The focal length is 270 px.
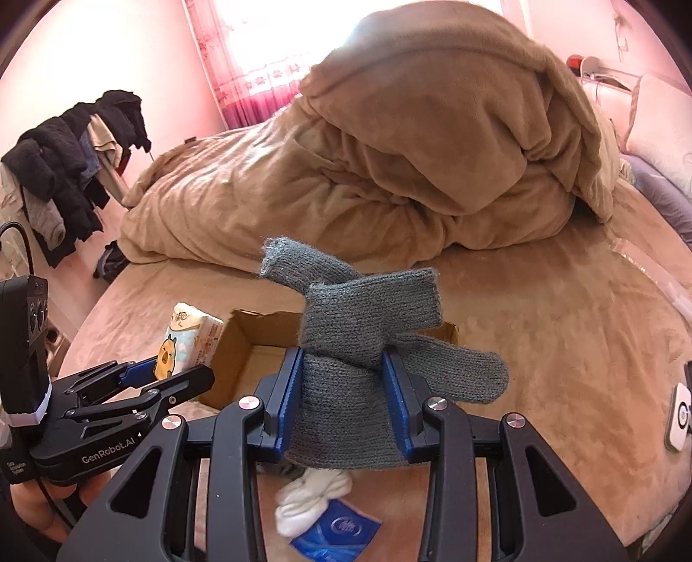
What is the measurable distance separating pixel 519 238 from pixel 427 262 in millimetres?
171

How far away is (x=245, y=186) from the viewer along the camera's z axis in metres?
0.39

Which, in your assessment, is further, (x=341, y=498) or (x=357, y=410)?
(x=341, y=498)

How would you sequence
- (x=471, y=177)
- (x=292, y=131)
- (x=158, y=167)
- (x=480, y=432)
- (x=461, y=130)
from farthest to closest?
(x=158, y=167)
(x=292, y=131)
(x=471, y=177)
(x=461, y=130)
(x=480, y=432)

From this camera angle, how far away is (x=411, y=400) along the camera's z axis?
3.13 inches

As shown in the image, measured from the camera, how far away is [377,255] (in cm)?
40.6

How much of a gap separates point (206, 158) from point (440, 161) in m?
0.63

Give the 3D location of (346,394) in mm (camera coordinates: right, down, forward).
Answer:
(2, 49, 111)

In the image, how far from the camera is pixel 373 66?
0.618ft

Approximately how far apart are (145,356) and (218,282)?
20.6cm

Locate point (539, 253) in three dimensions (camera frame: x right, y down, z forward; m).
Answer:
(0.337, -0.052, 0.363)

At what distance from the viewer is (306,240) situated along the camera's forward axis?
39.7cm

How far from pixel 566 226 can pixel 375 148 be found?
432 millimetres

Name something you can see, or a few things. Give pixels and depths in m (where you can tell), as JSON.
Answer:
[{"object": "heaped brown duvet", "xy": [411, 164]}, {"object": "blue packet", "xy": [337, 532]}, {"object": "white sock", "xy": [312, 497], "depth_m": 0.174}]

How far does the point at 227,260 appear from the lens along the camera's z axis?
47.2cm

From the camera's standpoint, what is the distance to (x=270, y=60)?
185.4 centimetres

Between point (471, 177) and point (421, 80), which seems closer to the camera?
point (421, 80)

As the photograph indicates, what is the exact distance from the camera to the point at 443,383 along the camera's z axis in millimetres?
110
